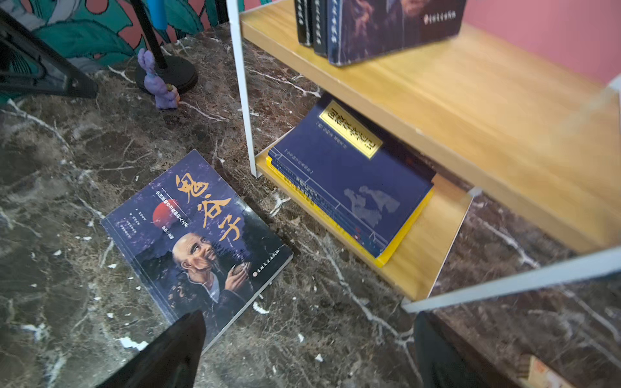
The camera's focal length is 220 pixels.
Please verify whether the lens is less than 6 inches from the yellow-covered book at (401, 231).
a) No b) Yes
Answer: a)
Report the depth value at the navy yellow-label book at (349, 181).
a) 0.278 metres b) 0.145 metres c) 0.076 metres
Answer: a)
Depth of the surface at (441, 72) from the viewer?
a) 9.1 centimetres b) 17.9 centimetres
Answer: b)
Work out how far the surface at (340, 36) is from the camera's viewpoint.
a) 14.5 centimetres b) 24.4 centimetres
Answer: a)
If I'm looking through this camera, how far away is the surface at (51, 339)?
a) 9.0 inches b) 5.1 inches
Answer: a)
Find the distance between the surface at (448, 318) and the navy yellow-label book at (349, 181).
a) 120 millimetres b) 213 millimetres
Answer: b)
